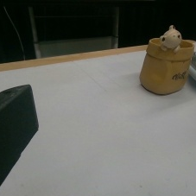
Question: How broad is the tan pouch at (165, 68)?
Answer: 2.9 inches

